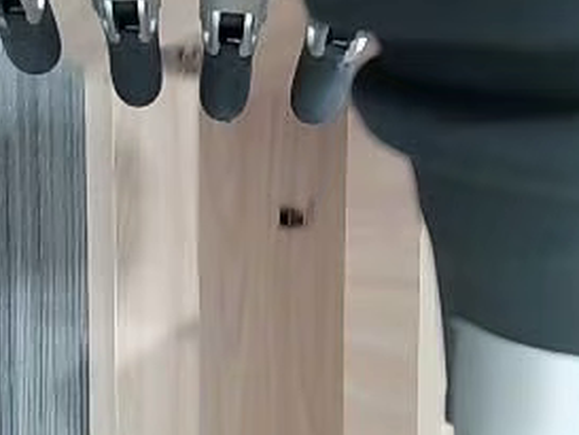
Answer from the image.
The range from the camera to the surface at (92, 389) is 66 centimeters.
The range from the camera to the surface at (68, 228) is 66 centimeters.
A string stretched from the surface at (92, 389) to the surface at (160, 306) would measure 12 centimeters.
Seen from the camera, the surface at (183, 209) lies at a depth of 68 centimeters.
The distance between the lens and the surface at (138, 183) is 65 centimeters.
